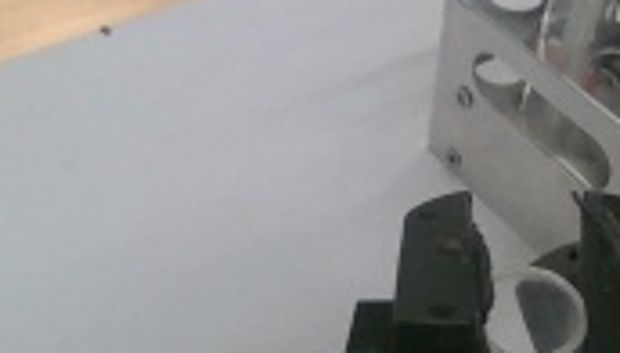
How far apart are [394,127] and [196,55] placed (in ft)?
0.312

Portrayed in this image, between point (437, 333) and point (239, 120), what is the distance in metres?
0.256

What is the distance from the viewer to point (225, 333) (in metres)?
0.258

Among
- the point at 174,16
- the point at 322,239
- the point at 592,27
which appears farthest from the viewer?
the point at 174,16

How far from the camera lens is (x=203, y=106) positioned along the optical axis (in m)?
0.335

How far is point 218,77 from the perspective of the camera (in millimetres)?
348

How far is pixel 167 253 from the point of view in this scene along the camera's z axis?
282 mm

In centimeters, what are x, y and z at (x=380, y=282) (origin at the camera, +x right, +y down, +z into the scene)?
(2.5, 3.7, 27.0)

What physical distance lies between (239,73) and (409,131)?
0.258 feet

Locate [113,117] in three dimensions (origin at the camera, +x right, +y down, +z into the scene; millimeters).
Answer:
(-76, -23, 332)

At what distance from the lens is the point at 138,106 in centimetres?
33.6

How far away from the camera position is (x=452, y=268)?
89 mm

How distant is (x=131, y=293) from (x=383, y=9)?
190mm

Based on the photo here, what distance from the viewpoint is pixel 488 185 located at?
287mm

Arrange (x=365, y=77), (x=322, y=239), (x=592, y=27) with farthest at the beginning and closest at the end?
(x=365, y=77) > (x=322, y=239) > (x=592, y=27)

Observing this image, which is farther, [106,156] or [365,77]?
[365,77]

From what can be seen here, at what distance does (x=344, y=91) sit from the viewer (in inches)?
13.44

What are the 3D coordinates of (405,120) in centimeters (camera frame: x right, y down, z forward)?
(4.1, -2.3, 32.7)

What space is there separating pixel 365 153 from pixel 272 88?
55mm

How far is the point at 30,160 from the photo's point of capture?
12.42 inches

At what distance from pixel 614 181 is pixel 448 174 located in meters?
0.087

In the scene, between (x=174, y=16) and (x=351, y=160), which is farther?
(x=174, y=16)

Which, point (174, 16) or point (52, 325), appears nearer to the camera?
point (52, 325)
